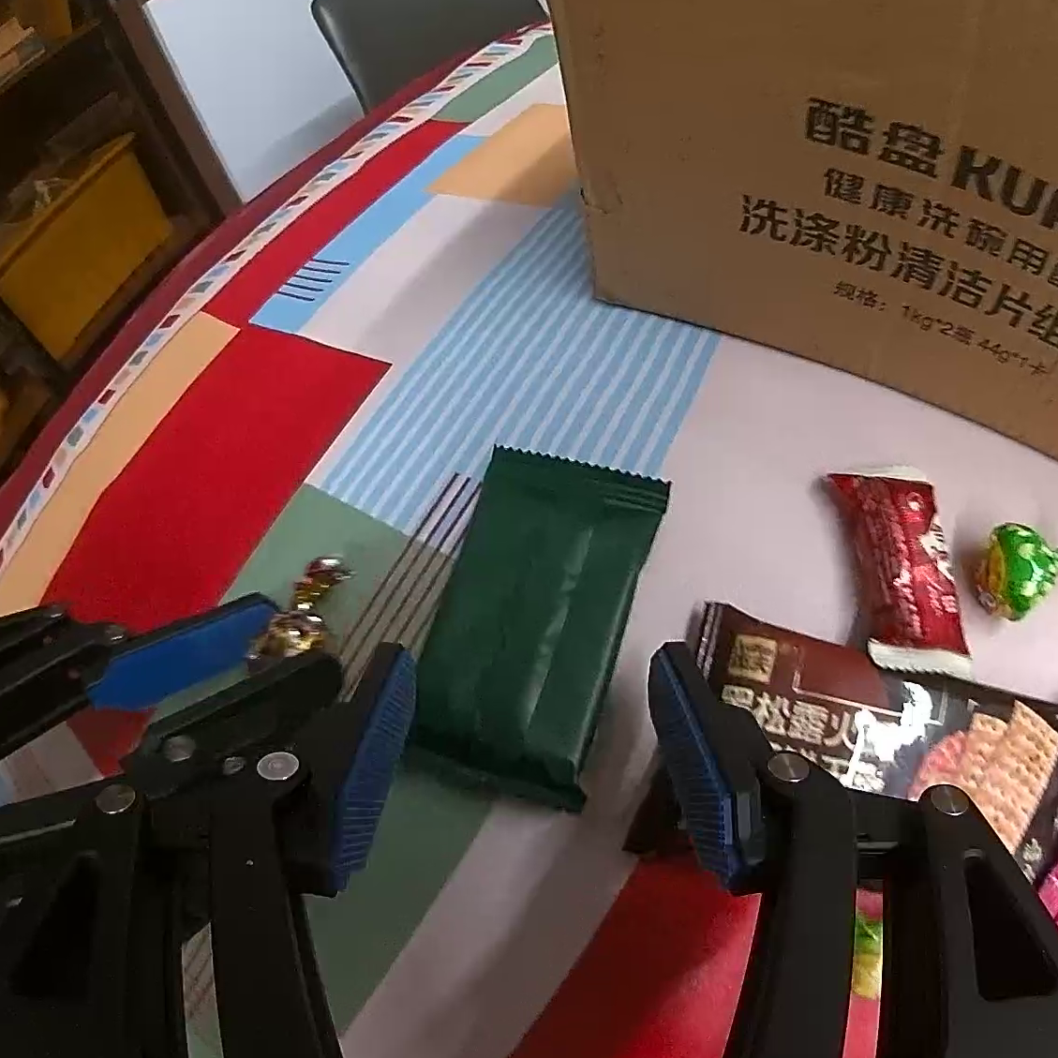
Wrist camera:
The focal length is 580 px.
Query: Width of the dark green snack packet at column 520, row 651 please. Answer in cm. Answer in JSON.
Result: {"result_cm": 4.5}
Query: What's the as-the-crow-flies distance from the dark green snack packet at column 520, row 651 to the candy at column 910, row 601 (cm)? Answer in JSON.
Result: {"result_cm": 9.5}
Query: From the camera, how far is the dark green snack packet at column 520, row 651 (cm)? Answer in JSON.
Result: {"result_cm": 13.3}
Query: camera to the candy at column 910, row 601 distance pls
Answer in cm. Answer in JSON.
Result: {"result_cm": 11.5}
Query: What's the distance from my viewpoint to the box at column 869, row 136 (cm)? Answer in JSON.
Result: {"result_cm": 9.7}
